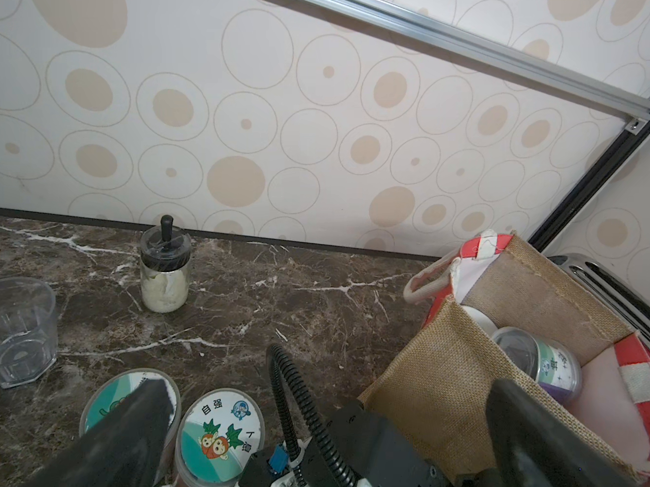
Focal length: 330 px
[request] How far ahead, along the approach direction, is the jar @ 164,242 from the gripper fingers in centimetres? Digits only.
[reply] 31.0
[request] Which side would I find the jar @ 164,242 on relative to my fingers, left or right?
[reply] left
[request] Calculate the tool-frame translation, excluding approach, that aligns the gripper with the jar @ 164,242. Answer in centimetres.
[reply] left: 21.7, down: 13.9
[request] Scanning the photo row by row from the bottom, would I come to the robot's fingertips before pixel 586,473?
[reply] no
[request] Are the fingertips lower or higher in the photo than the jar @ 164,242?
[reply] lower
